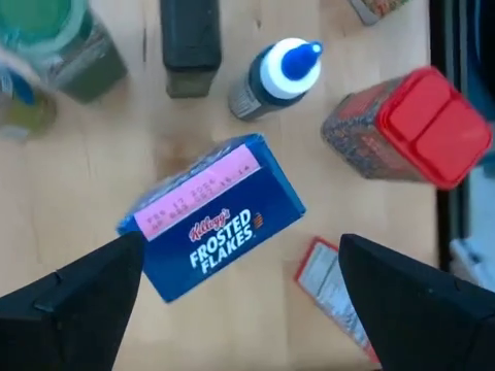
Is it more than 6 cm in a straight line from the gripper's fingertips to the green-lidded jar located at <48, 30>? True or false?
true
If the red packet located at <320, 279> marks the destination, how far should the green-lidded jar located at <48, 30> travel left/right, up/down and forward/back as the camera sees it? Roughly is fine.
right 15 cm; down 13 cm; forward 10 cm
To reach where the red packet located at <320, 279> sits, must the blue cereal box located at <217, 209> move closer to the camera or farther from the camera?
farther
